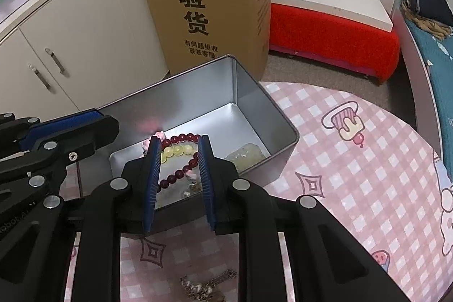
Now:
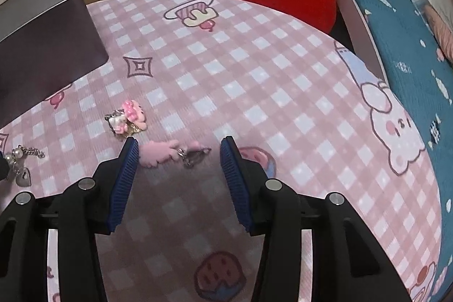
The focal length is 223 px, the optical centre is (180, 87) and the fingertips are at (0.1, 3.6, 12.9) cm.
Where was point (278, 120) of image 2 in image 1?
[397, 229]
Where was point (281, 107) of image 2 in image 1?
[400, 219]
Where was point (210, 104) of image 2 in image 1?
[362, 221]
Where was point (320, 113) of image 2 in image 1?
[417, 220]
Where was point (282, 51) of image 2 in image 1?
[405, 168]
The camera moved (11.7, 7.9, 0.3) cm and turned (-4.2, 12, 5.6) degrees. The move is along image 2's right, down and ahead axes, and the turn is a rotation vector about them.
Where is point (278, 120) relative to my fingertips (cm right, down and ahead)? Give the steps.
In image 1: (397, 229)
Lens distortion: too large to triangulate
Depth ≈ 13.4 cm
Right of the camera ≈ 6.4 cm
Down from the camera ≈ 2.2 cm
Offset = (right, down, depth) − fingertips = (6.4, 2.2, 13.4) − (0.1, 3.6, 12.9) = (6.3, -1.4, 0.5) cm
Between the fingers? no
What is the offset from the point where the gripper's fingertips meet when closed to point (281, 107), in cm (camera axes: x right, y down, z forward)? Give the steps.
In image 1: (400, 219)
Lens distortion: too large to triangulate
Depth ≈ 13.9 cm
Right of the camera ≈ 6.9 cm
Down from the camera ≈ 1.4 cm
Offset = (right, down, depth) − fingertips = (6.9, 1.4, 13.9) − (0.1, 3.6, 12.9) = (6.8, -2.2, 1.0) cm
Between the fingers? no
